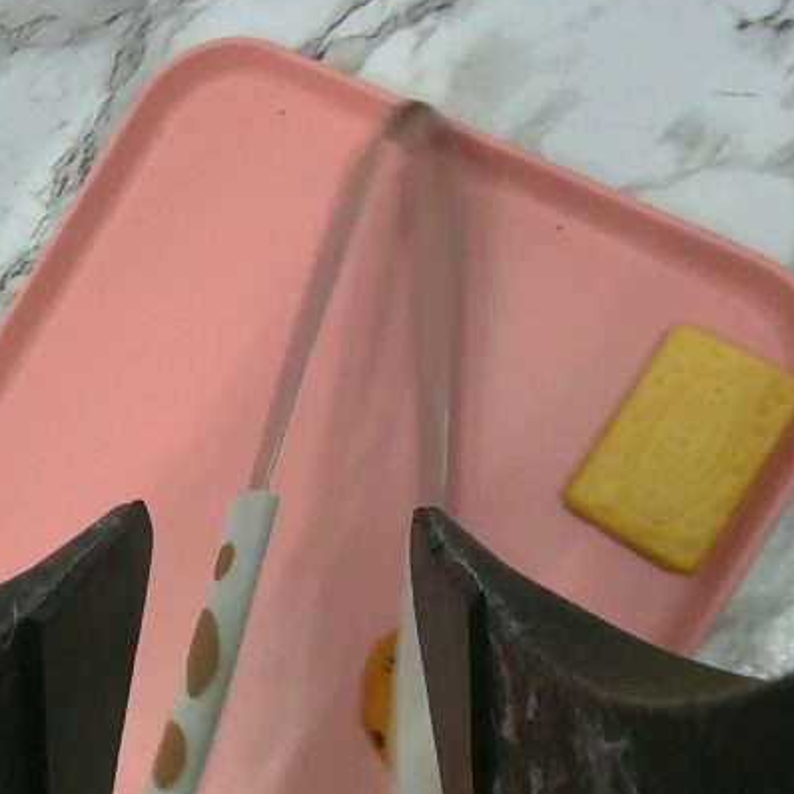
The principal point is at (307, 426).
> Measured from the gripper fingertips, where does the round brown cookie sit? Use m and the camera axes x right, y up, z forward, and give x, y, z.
(0.025, -0.049, 0.065)
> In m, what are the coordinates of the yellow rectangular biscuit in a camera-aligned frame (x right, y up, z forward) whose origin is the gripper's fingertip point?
(0.095, 0.007, 0.044)
